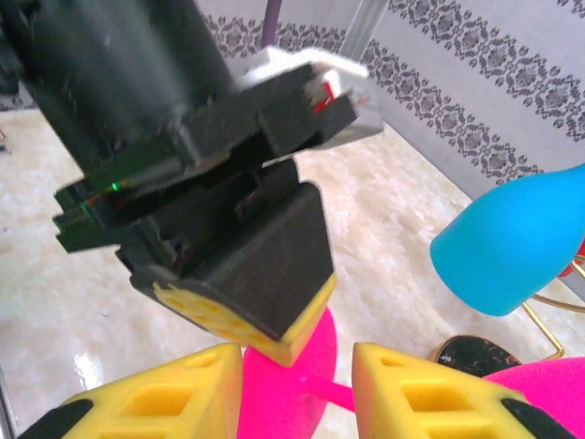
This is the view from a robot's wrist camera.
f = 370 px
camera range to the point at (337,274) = 449 mm
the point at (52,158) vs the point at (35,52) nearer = the point at (35,52)
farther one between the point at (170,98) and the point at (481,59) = the point at (481,59)
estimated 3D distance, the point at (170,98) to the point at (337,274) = 375 mm
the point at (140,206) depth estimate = 110 mm
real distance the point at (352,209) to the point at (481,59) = 382 mm
